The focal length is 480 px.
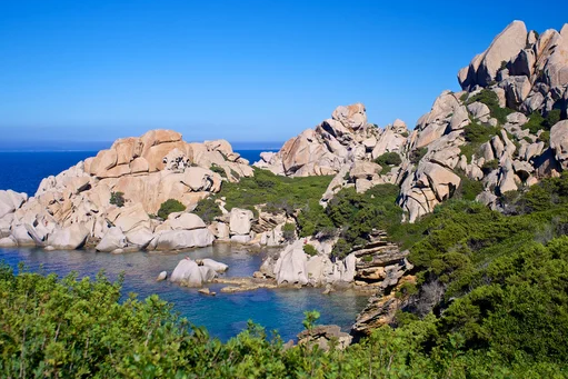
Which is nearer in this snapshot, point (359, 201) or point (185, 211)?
point (359, 201)

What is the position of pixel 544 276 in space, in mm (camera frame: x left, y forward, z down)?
(-10812, 20319, 3605)

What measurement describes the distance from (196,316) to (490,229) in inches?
924

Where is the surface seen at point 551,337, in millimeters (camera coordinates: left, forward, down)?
(-9792, 17915, 5407)

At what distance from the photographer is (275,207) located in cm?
7111

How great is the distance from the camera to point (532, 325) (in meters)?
18.5

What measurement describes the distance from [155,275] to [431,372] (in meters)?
41.1

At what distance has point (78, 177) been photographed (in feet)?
241

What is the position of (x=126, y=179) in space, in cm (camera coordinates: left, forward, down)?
(2516, 7571, -159)

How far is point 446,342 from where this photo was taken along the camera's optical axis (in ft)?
60.7

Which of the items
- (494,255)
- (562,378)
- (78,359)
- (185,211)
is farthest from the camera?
(185,211)

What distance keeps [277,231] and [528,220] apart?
1491 inches

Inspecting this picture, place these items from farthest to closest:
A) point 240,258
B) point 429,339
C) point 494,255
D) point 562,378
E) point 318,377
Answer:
point 240,258
point 494,255
point 429,339
point 562,378
point 318,377

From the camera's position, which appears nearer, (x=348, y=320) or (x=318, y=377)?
(x=318, y=377)

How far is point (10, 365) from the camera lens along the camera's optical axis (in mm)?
8582

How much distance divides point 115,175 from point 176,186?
10.2 m

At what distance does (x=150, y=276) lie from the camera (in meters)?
49.3

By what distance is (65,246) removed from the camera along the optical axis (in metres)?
60.3

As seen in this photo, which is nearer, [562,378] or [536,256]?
[562,378]

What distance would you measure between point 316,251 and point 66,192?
38936mm

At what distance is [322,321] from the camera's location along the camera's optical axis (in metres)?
38.4

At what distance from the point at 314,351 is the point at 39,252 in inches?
2255

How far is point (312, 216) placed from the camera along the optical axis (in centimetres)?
6401
